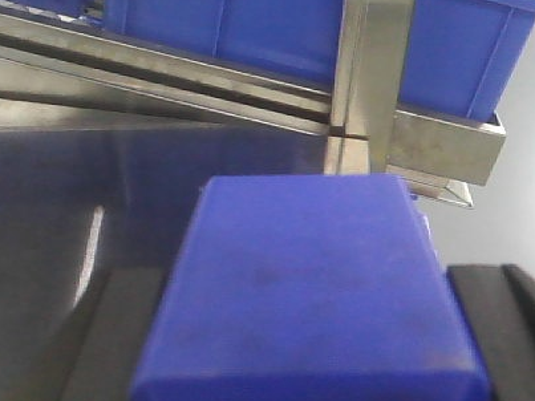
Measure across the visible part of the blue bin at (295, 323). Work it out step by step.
True size ≈ 4.0 cm
Edges: (153, 323), (465, 323)
Size in the image = 465 − 153 = 312 px
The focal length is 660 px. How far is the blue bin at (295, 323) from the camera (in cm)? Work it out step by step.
Depth = focal length × true size ÷ size in the image = 660 × 4.0 ÷ 312 = 8.5 cm
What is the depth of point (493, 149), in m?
0.709
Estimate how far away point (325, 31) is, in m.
0.697
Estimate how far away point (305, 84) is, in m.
0.703
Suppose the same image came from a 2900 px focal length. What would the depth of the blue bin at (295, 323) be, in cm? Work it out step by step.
Depth = focal length × true size ÷ size in the image = 2900 × 4.0 ÷ 312 = 37.2 cm
